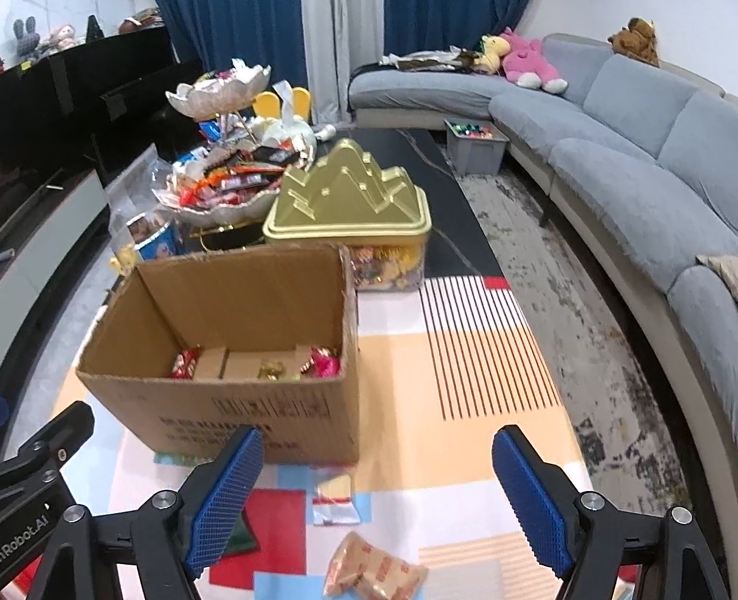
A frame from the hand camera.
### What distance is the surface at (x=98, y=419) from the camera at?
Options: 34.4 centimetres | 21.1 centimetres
34.4 centimetres

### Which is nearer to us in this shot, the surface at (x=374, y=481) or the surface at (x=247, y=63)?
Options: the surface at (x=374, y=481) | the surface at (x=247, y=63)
the surface at (x=374, y=481)

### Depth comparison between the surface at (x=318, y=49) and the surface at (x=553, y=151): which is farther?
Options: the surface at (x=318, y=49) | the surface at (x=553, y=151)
the surface at (x=318, y=49)

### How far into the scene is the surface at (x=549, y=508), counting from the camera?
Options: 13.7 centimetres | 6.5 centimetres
6.5 centimetres

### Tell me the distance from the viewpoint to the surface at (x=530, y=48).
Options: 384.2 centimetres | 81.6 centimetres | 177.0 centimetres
177.0 centimetres

